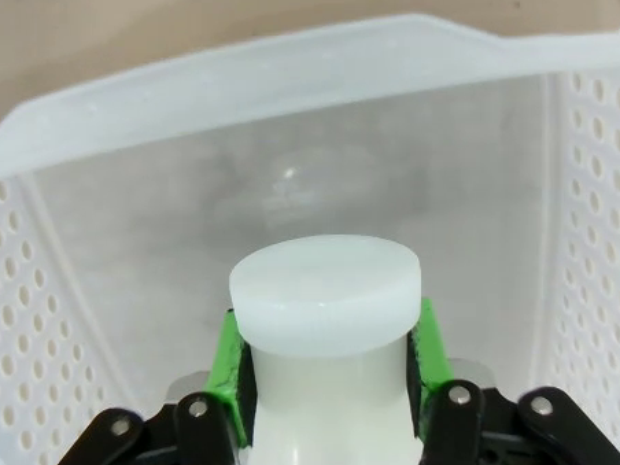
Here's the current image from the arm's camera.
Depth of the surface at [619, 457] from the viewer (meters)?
0.08 metres
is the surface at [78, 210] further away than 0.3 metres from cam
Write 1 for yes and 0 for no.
0
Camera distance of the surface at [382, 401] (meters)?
0.13 metres
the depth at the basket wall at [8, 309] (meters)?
0.14 metres
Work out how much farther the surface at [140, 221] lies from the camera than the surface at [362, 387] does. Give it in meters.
0.04 metres
